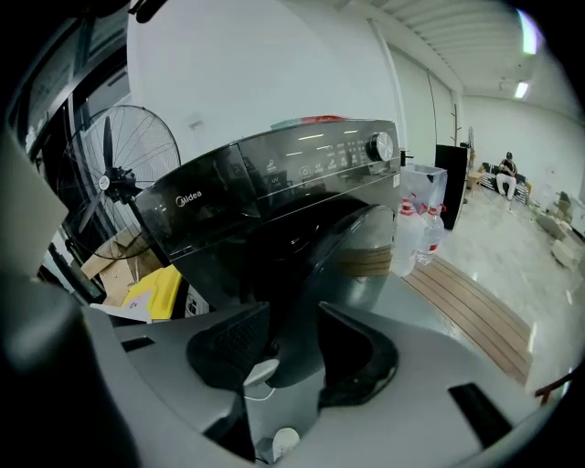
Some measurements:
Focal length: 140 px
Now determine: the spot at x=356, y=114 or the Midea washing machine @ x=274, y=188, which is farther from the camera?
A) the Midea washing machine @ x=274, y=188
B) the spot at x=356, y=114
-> B)
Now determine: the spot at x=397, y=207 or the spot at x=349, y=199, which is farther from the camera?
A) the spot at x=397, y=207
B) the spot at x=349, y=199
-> A)
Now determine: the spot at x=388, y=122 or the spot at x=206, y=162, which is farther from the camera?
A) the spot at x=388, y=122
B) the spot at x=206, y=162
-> A)
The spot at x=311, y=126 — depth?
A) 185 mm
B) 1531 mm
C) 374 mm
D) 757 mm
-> A)
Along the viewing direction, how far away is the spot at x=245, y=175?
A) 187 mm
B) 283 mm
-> A)
